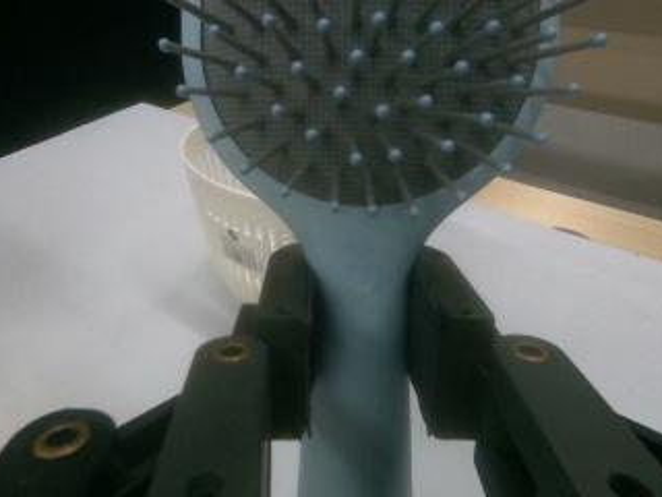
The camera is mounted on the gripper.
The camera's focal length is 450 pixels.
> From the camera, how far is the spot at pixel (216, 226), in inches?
10.6 inches
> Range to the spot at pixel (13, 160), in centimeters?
49.1 centimeters
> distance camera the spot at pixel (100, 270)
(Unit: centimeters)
34.3 centimeters
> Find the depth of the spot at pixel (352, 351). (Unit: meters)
0.089 meters
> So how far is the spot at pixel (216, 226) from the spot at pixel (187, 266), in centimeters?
9.4 centimeters
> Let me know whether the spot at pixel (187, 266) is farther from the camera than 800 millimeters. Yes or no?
no
